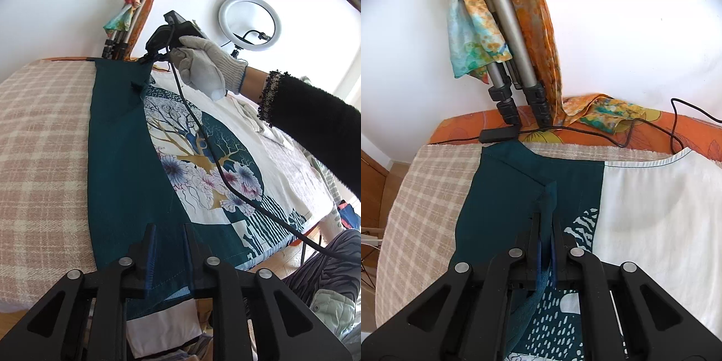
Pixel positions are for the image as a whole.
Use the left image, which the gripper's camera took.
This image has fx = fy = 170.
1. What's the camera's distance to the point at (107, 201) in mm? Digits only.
127
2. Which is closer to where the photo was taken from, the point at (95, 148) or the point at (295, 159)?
point at (95, 148)
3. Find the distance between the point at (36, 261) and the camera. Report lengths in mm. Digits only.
75
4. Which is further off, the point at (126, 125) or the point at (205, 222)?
point at (126, 125)
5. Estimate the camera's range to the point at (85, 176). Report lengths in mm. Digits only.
135
